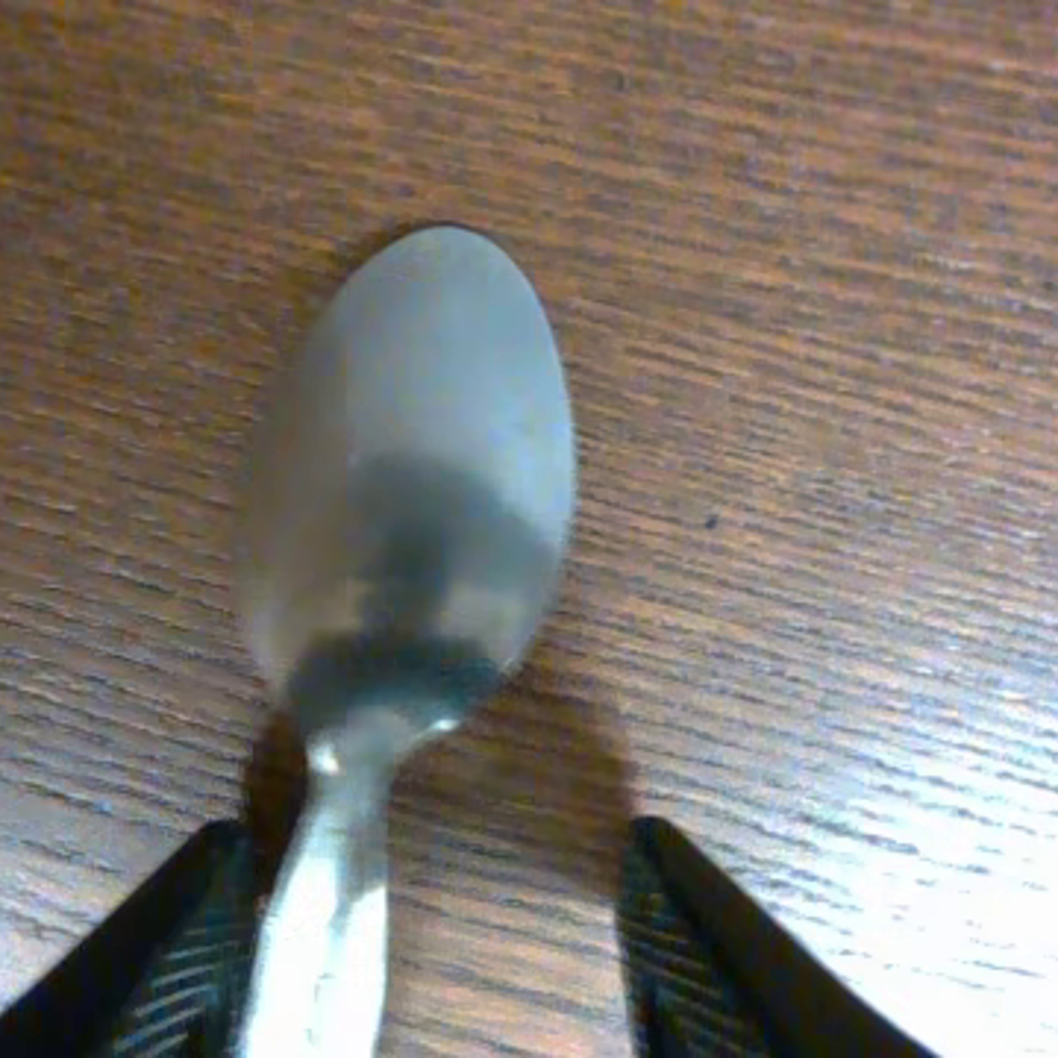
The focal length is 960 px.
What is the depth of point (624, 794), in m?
0.097
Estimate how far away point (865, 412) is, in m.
0.089
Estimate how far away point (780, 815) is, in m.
0.097
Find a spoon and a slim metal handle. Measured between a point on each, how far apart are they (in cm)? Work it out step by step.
Spoon: at (412, 486), depth ≈ 8.6 cm
Slim metal handle: at (318, 974), depth ≈ 9.7 cm
Difference in the image plane ≈ 5.0 cm
Depth difference = 9.7 - 8.6 = 1.1 cm
Distance = sqrt(difference in the image plane^2 + depth difference^2) = sqrt(5.0^2 + 1.1^2) = 5.1 cm
